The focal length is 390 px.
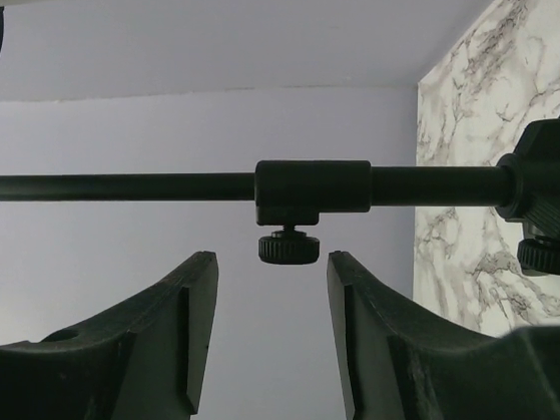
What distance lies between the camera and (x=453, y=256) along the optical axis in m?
0.393

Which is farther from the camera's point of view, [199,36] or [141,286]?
[141,286]

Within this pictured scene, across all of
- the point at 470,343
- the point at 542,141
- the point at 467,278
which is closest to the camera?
the point at 470,343

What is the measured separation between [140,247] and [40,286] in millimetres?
195

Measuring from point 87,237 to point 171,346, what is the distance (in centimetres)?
65.0

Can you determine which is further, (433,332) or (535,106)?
(535,106)

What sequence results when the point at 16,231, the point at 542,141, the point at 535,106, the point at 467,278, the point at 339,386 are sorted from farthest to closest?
the point at 16,231
the point at 339,386
the point at 467,278
the point at 535,106
the point at 542,141

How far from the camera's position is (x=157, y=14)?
0.352 m

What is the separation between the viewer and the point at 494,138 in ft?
0.991

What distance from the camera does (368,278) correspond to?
108 mm

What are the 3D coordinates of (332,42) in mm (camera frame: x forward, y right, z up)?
(424, 57, 182)

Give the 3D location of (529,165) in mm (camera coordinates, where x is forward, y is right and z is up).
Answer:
(124, 81, 14)

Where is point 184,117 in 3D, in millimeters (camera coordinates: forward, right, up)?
(637, -153, 149)

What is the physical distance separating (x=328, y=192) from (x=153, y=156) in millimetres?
567

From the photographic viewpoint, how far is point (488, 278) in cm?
31.1

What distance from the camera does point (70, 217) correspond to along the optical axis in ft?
2.190

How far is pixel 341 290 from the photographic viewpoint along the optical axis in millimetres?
111

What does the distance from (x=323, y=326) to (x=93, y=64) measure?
0.497 metres

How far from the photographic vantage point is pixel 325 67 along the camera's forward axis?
512mm

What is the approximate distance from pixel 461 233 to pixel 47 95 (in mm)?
660

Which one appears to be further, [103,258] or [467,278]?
[103,258]

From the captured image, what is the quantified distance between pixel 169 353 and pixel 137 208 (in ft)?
1.985

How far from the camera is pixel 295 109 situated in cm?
61.7
